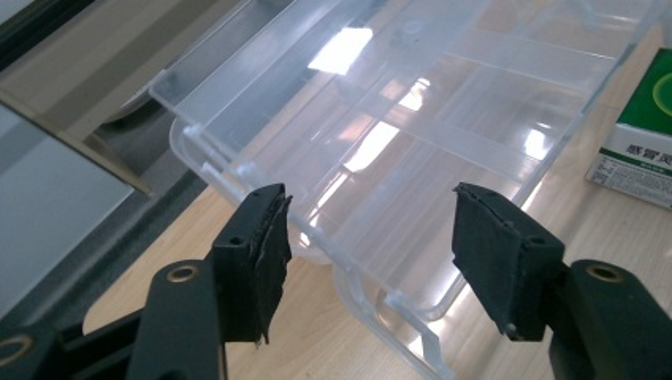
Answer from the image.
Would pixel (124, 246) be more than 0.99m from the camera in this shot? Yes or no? yes
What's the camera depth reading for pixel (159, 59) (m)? 1.2m
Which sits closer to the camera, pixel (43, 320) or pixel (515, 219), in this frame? pixel (515, 219)
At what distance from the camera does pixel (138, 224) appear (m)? 1.3m
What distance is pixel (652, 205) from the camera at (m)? 0.3m
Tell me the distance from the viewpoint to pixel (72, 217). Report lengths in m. 1.2m
